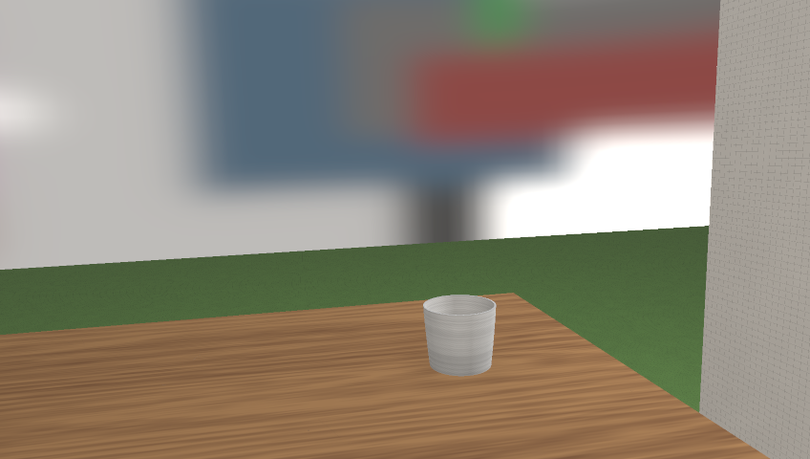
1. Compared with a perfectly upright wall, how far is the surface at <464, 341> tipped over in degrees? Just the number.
5
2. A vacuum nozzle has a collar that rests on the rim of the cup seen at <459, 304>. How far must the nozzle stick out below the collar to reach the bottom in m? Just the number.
0.06
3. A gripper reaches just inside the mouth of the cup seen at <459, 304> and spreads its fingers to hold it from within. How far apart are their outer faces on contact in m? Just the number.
0.07
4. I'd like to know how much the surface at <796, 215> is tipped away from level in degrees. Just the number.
90
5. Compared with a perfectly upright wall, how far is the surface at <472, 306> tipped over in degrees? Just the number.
4
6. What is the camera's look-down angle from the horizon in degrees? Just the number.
8
